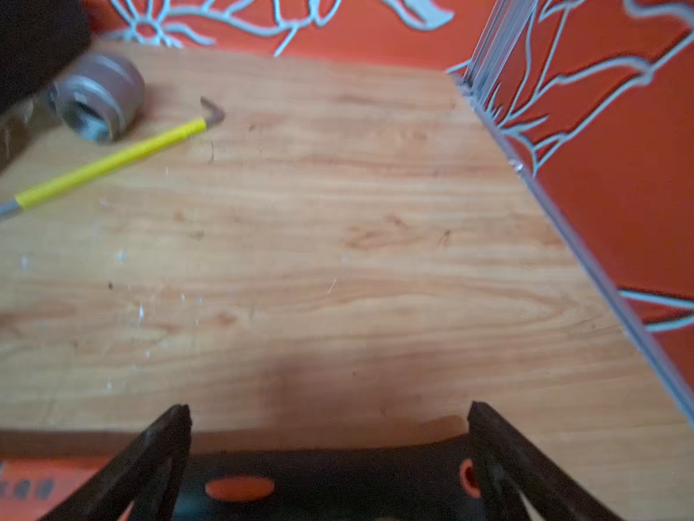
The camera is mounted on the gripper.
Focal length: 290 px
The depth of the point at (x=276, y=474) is twelve centimetres.
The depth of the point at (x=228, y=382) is fifteen centimetres.
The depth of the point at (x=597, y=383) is nineteen centimetres.
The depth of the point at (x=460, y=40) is forty-two centimetres.
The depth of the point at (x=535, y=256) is twenty-four centimetres.
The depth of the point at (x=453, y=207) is twenty-five centimetres.
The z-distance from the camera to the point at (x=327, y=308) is eighteen centimetres.
